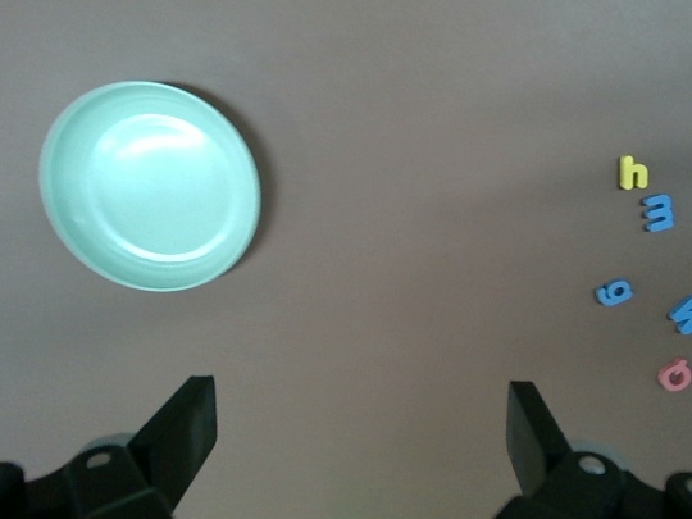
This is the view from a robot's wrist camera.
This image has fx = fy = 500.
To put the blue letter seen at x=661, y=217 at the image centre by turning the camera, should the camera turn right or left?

right

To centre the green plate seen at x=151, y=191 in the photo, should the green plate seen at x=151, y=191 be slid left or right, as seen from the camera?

right

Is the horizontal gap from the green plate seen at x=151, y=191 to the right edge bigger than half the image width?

yes

